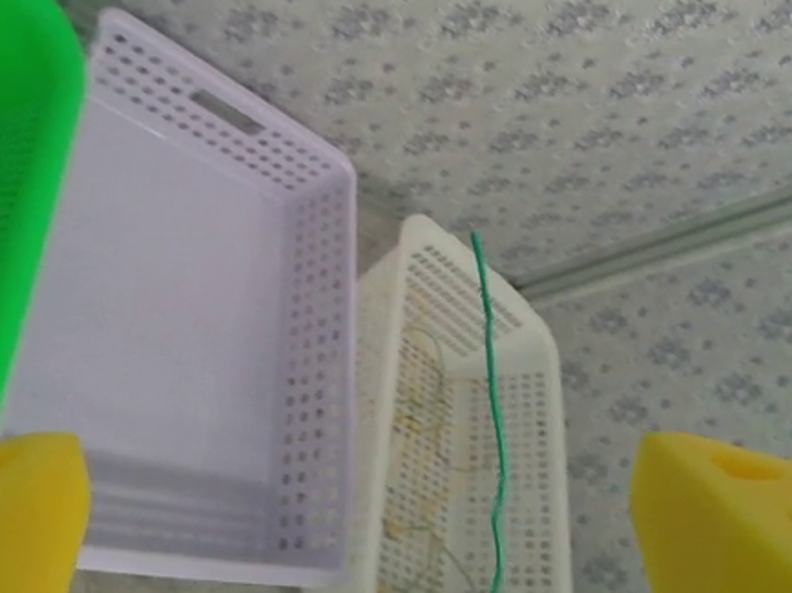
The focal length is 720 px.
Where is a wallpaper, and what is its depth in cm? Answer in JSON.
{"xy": [584, 6], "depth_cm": 56.1}
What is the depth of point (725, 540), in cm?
7.1
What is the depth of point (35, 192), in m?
0.377
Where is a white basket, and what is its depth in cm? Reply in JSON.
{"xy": [190, 331], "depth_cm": 53.8}
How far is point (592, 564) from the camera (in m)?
0.840
